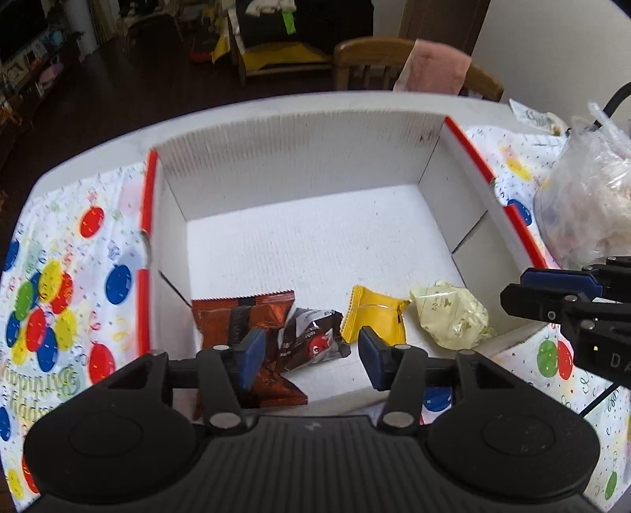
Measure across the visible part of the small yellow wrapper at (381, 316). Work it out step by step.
True span ≈ 5.0 cm
Endpoints: (347, 313), (403, 319)
Span in the image = √((403 − 347)² + (319 − 313)²) = 56 px
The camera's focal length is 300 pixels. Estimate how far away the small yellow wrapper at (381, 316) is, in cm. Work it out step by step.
Distance from the camera = focal length × true span ÷ span in the image = 300 × 5.0 ÷ 56 = 26.8 cm
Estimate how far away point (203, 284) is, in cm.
27.0
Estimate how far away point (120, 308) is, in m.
0.251
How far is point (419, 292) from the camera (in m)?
0.243
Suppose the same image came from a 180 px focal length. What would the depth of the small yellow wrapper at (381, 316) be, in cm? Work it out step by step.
Distance from the camera = focal length × true span ÷ span in the image = 180 × 5.0 ÷ 56 = 16.1 cm
